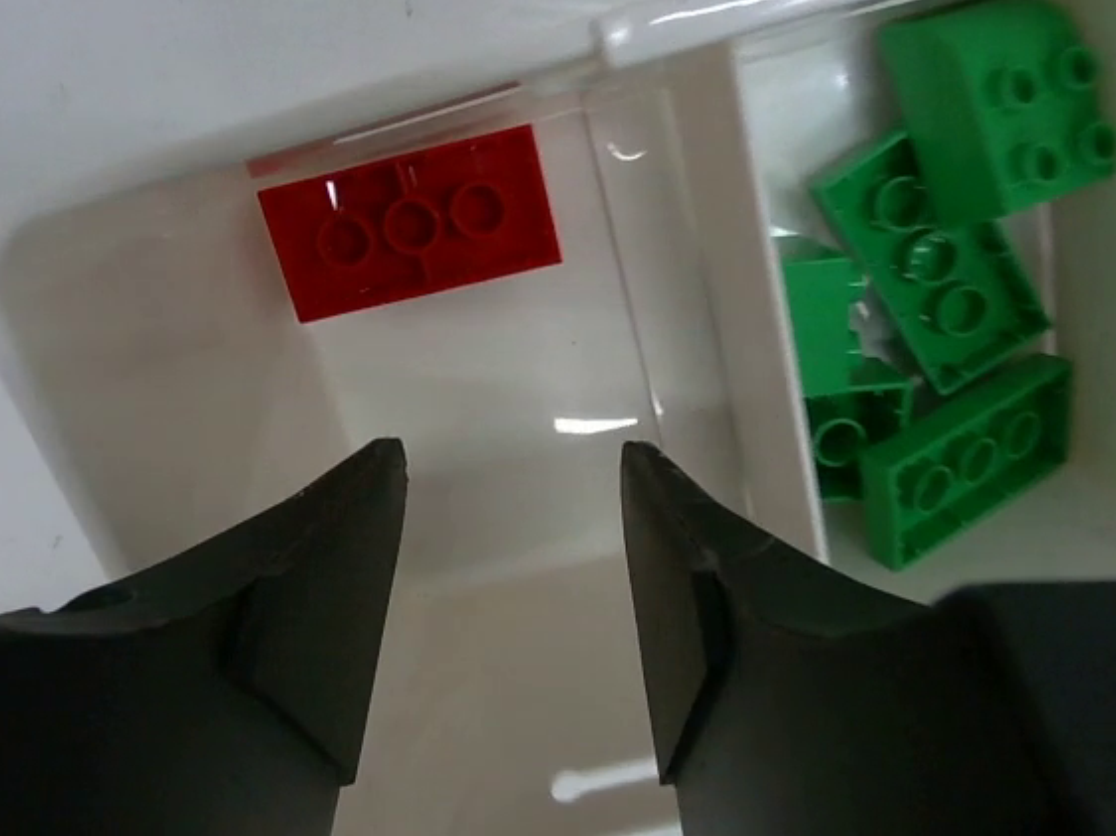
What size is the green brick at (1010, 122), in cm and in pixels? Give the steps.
Real size ≈ 4.5 cm
Endpoints: (973, 2), (1035, 203)
Size in the image = √((1035 - 973)² + (203 - 2)²) = 210 px
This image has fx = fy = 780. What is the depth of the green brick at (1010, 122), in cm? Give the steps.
Depth = focal length × real size / size in the image = 780 × 4.5 / 210 = 16.7 cm
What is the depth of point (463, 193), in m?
0.170
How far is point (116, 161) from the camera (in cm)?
19.4
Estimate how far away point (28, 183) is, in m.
0.195
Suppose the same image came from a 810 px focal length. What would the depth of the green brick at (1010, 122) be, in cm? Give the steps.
Depth = focal length × real size / size in the image = 810 × 4.5 / 210 = 17.4 cm
